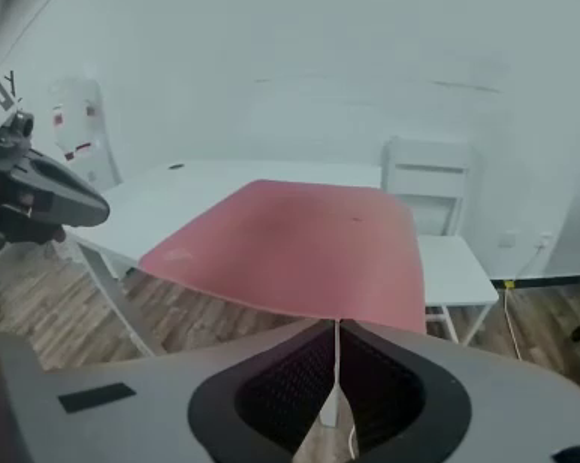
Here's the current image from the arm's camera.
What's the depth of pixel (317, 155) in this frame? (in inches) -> 36.9 inches.
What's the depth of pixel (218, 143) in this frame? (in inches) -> 41.1 inches.
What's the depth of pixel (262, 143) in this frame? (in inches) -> 38.6 inches.
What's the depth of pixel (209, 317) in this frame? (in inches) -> 47.6 inches.
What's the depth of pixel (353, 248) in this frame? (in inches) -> 13.5 inches.
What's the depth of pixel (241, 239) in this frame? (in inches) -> 15.6 inches.
